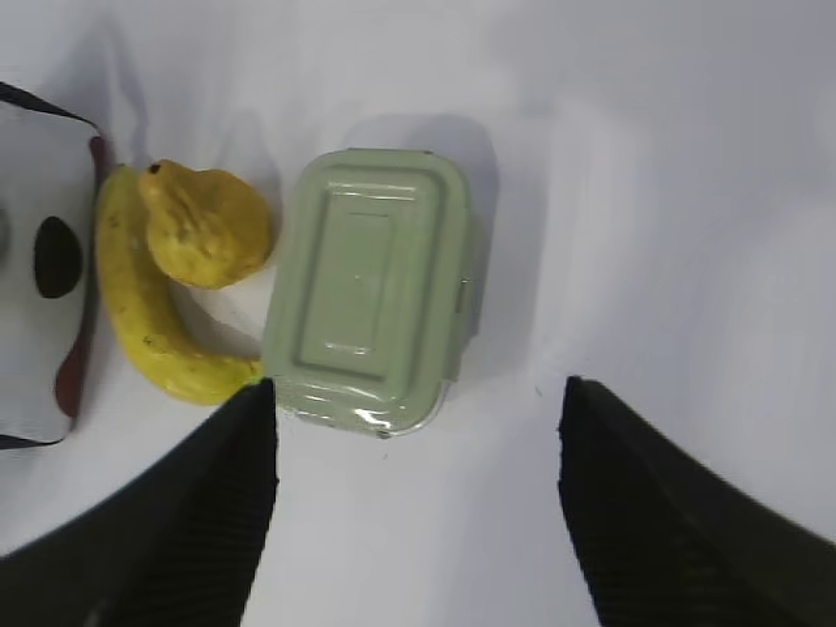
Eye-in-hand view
Check whether the banana located at (204, 378) sits less than 20 cm away from the jaw tips. Answer yes or no.
=> No
